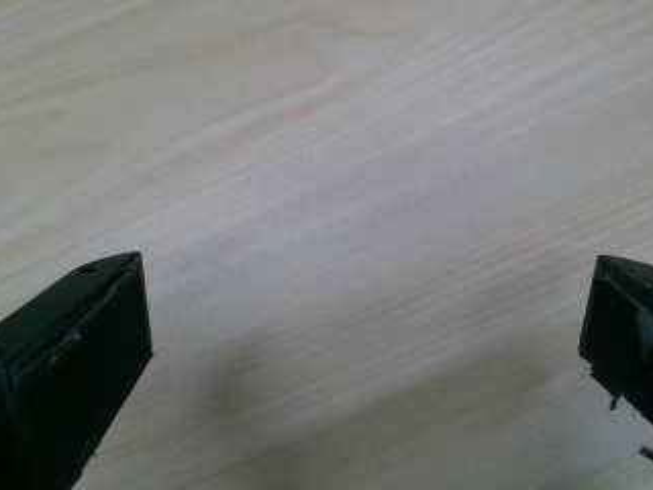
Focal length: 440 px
**Which is nearer in depth, pixel <84, 152> or pixel <568, 307>?**
Looks like pixel <568, 307>.

**How far back from the lens is pixel <343, 229> (cm)?**
Approximately 12.6 centimetres.

**Would pixel <362, 54> be farther from the viewpoint than pixel <578, 278>? Reply YES or NO.**
YES

**I'd like the distance from the camera to pixel <133, 203>. Give it in cm.**
It's roughly 13.6 centimetres from the lens.

**What is the direct line distance between pixel <343, 229> and pixel <133, 203> (cm)?**
roughly 6.6 centimetres

**Camera distance of pixel <162, 58> (cm)?**
Its depth is about 15.4 centimetres.

**Pixel <84, 152> to pixel <568, 307>, how far (cm)?**
Looks like 15.2 centimetres.

